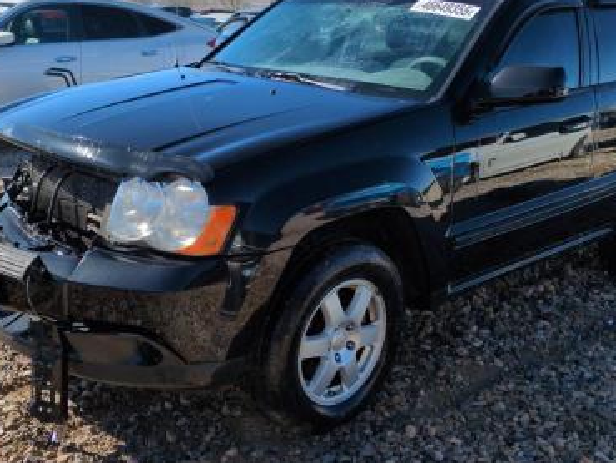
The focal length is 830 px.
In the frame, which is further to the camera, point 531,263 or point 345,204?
point 531,263

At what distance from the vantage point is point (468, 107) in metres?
3.55

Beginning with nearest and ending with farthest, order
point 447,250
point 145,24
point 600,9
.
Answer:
point 447,250
point 600,9
point 145,24

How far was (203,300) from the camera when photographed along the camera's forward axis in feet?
9.18

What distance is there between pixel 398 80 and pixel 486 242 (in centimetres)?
84

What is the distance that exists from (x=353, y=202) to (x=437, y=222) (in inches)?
21.3

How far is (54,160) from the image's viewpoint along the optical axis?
3235 millimetres

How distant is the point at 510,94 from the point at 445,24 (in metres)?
0.59

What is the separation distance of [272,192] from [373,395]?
3.63ft

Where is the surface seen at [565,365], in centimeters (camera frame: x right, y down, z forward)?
(125, 65, 406)

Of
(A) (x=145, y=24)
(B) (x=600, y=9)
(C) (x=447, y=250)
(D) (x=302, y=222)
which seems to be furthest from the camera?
(A) (x=145, y=24)

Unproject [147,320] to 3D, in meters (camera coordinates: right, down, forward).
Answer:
(-0.54, 0.30, 2.79)

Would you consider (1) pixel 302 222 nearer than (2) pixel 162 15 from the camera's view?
Yes

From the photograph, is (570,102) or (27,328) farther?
(570,102)

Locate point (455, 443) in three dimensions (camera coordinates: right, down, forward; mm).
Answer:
(586, 844, 3340)

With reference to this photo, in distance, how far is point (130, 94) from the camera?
3.64 metres

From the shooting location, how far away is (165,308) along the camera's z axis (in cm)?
276

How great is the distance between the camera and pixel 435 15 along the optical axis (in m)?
3.95

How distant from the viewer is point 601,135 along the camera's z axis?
4395mm

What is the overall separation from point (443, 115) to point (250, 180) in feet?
3.40

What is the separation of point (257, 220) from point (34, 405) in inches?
53.5

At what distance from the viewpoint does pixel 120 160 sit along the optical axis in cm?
291

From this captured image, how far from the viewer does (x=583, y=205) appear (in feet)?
14.4
